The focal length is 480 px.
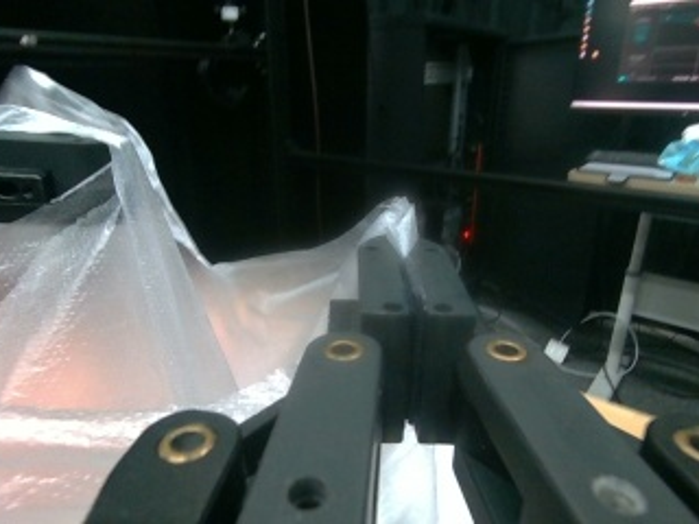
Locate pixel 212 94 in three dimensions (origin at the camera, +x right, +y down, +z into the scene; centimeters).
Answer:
(-40.7, -49.9, 142.5)

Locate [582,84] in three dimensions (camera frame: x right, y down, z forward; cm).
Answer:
(69.4, -53.1, 139.4)

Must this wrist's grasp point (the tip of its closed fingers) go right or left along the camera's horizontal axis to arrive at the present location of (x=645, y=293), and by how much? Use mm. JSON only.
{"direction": "right", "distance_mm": 914}

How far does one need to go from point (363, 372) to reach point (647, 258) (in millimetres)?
1687

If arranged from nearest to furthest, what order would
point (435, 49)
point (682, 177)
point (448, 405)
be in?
point (448, 405) < point (682, 177) < point (435, 49)

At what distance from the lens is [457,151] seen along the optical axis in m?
2.03

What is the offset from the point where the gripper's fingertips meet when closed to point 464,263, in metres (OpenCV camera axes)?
(0.485, -0.002, 1.932)

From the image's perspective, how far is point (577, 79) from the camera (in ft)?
4.59

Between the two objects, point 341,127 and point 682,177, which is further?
point 341,127

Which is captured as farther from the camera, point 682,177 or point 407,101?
point 407,101

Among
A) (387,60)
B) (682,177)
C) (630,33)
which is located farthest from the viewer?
(387,60)

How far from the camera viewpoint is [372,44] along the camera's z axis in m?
1.46

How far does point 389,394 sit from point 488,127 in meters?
2.07

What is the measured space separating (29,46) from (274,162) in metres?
0.71

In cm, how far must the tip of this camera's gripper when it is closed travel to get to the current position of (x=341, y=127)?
149.7

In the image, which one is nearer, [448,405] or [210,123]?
[448,405]

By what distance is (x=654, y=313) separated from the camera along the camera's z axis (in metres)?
1.45

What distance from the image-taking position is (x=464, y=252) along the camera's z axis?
2048 millimetres

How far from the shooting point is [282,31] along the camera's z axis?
4.775 feet

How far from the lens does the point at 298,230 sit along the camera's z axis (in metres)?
1.65

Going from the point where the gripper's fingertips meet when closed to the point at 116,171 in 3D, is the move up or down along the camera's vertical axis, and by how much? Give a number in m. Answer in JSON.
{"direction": "up", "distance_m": 0.031}

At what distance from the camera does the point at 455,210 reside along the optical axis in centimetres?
203.4

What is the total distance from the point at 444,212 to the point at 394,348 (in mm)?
1975

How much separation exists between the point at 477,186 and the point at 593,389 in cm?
86.1

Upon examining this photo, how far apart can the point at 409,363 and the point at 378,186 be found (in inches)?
59.41

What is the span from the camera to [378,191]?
5.152 feet

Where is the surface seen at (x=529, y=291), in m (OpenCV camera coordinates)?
(0.724, 0.119, 1.890)
